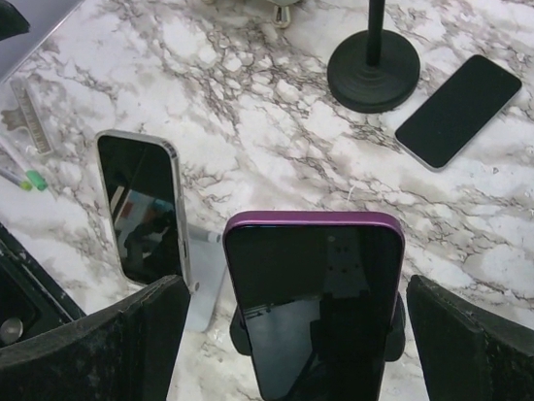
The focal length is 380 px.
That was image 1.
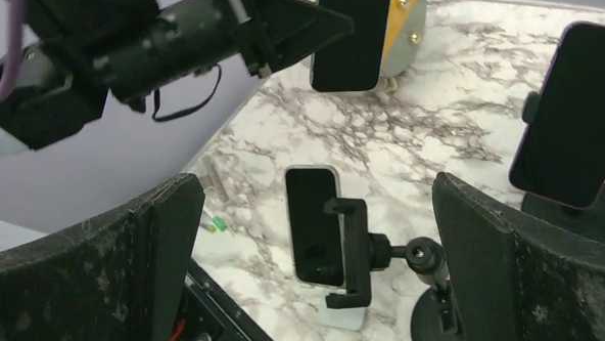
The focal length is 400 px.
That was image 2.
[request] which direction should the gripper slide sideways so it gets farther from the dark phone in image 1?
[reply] Right
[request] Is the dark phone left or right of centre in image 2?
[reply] Right
